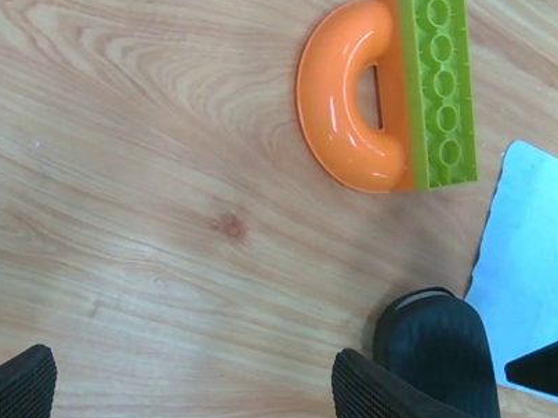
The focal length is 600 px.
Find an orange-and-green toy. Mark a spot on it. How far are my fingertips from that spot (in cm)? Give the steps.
Where the fingertips would meet: at (188, 361), depth ≈ 14.9 cm
Orange-and-green toy: at (398, 32), depth ≈ 27.6 cm
Forward = object depth - fingertip depth = 27.6 - 14.9 = 12.7 cm
Right of the fingertips ≈ 9.7 cm
Down from the fingertips ≈ -13.7 cm
Total distance = √(forward² + right² + down²) = √(12.7² + 9.7² + (-13.7)²) = 21.0 cm
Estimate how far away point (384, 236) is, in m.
0.312
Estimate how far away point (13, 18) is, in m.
0.236
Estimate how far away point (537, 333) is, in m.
0.361
